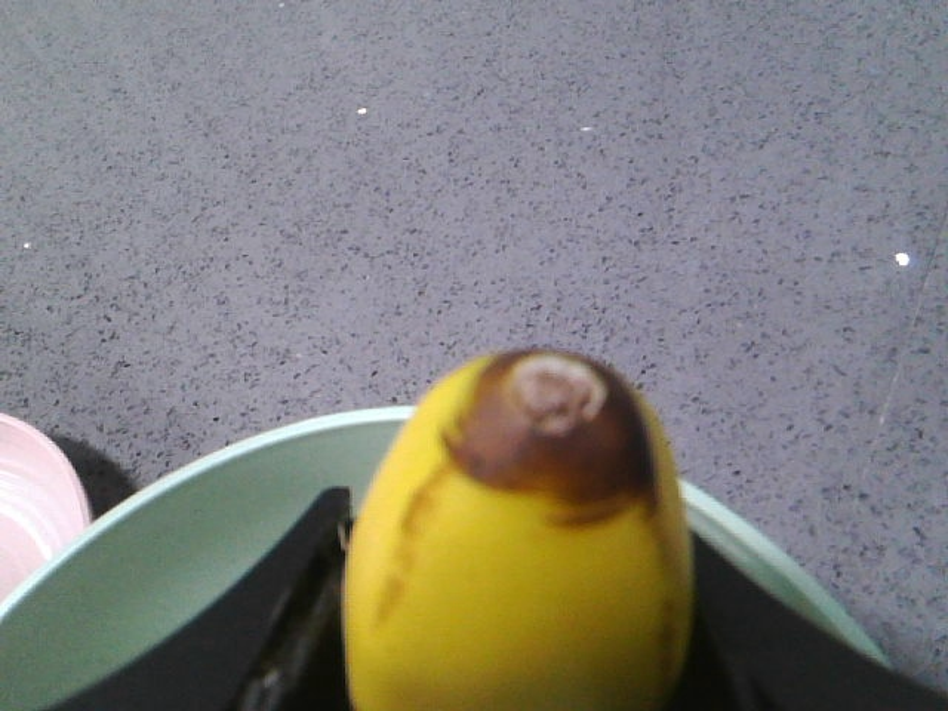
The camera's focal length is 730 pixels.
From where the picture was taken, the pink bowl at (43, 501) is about 0.270 metres away.
